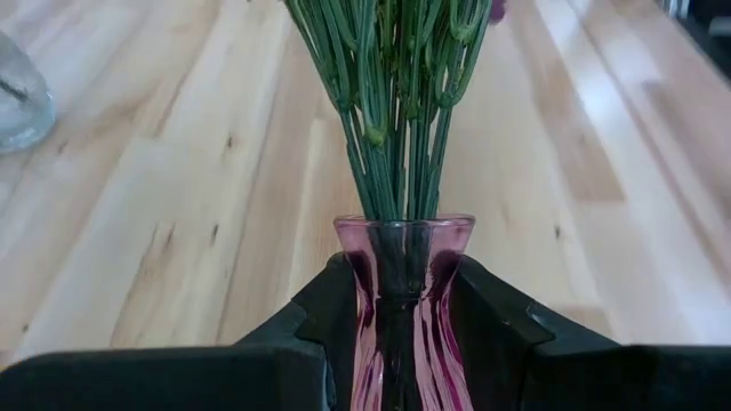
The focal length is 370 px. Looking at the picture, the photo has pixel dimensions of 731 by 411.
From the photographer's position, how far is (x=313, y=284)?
85mm

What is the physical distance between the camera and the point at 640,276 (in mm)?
215

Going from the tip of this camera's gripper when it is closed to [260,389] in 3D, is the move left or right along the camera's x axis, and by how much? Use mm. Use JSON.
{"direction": "left", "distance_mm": 21}

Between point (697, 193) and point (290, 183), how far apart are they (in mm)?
278

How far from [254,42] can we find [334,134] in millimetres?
143

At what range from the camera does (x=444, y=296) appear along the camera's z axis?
0.093m

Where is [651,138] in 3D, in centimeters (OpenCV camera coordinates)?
(21.7, -5.4, 28.1)

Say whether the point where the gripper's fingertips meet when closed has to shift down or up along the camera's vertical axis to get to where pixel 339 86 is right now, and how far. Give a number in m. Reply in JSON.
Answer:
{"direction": "up", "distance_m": 0.050}

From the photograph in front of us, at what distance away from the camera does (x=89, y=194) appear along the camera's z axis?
0.240 meters

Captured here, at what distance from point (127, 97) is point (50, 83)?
0.070 m

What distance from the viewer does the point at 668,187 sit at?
254 millimetres

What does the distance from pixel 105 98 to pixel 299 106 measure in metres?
0.156

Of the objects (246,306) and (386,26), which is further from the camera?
(246,306)

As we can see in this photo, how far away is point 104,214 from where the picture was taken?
0.760 feet

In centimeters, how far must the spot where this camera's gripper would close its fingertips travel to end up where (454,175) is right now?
15.9

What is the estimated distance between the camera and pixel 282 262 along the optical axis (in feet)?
0.708

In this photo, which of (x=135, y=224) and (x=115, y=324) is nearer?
(x=115, y=324)

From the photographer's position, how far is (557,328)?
64 mm

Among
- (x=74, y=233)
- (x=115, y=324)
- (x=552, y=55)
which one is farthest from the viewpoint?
(x=552, y=55)

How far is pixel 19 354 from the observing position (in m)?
0.183

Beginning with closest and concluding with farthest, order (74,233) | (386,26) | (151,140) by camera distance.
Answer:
(386,26)
(74,233)
(151,140)

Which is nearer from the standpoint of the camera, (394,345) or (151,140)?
(394,345)

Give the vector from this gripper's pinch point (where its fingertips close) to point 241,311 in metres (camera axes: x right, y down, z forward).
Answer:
(-0.079, 0.036, 0.089)

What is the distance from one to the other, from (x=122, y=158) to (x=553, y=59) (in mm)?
365

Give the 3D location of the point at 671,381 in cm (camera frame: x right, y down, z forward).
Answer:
(2.9, 1.7, 3.6)

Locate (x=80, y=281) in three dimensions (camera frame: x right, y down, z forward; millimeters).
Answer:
(-162, 41, 206)

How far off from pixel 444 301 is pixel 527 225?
162 mm
